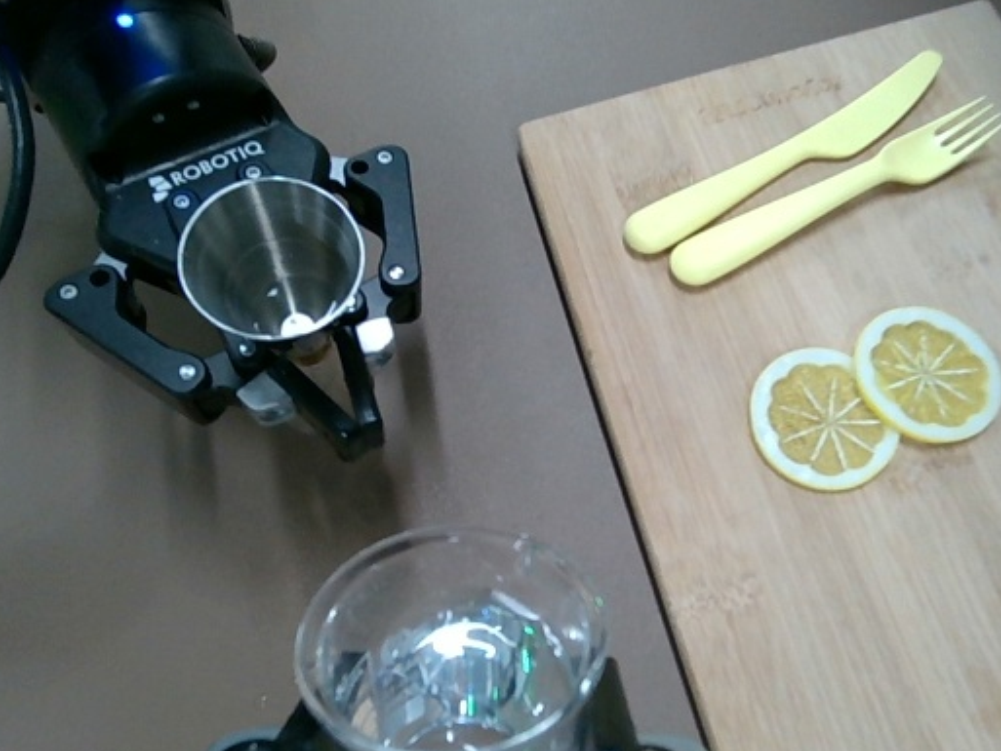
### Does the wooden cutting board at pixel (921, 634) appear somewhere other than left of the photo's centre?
yes

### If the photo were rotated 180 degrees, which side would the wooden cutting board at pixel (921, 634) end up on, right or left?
left

